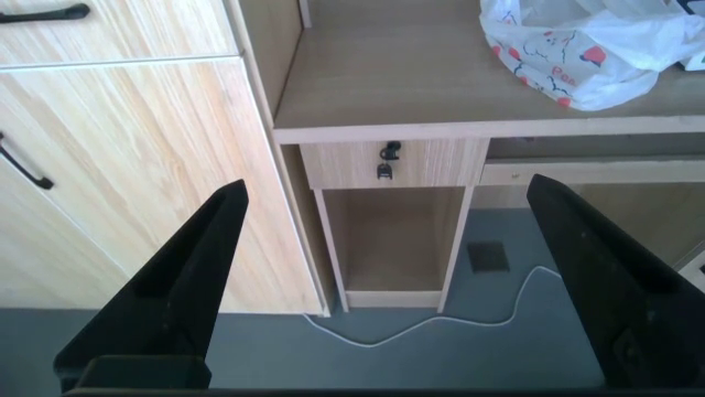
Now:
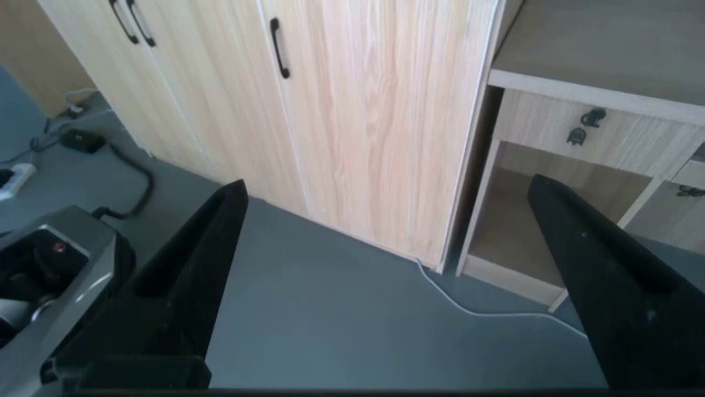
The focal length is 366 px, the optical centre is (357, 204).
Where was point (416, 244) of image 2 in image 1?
[291, 301]
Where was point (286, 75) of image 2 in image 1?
[48, 185]
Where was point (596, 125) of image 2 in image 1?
[395, 157]
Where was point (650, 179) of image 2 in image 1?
[463, 187]
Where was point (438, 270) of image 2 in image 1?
[326, 314]
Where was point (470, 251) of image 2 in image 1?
[347, 288]
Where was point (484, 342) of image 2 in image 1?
[389, 371]
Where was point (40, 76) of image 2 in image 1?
out of view
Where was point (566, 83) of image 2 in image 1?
[351, 126]
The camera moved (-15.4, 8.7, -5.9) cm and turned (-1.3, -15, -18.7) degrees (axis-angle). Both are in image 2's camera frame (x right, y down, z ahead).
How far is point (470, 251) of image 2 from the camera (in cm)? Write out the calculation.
Match in image 1: (347, 288)
Lens distortion: small
Without the rotation = (347, 288) rotated by (1.3, 15, 18.7) degrees = (417, 289)
Shift in x = 417 - 470 = -53 px
Pixels from centre = 417 - 357 = 60 px
Depth = (focal length · move right - pixels from centre · move ahead) / shift = (366 · (-15.4) - 60 · (-5.9)) / (-53) = (-5636.4 - (-354)) / (-53) = -5282.4 / (-53) = 99.7 cm
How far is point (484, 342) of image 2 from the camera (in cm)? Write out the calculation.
Match in image 1: (389, 371)
Lens distortion: small
Without the rotation = (389, 371) rotated by (1.3, 15, 18.7) degrees = (430, 385)
Shift in x = 430 - 484 = -54 px
Pixels from centre = 430 - 357 = 73 px
Depth = (focal length · move right - pixels from centre · move ahead) / shift = (366 · (-15.4) - 73 · (-5.9)) / (-54) = (-5636.4 - (-430.7)) / (-54) = -5205.7 / (-54) = 96.4 cm
